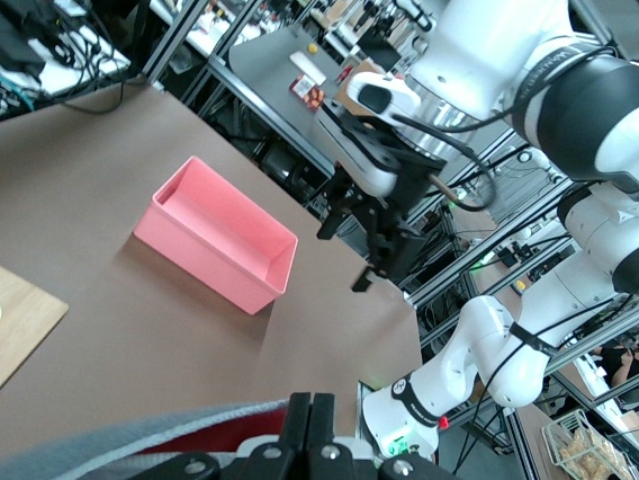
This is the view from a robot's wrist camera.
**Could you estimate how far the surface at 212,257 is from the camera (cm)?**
91.2 cm

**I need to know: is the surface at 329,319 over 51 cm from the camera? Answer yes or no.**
Yes

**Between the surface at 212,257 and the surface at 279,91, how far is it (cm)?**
167.7 cm

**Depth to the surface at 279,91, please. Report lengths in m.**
2.369 m

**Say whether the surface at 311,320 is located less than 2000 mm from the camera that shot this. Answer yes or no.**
Yes

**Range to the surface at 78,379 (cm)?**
64.0 cm

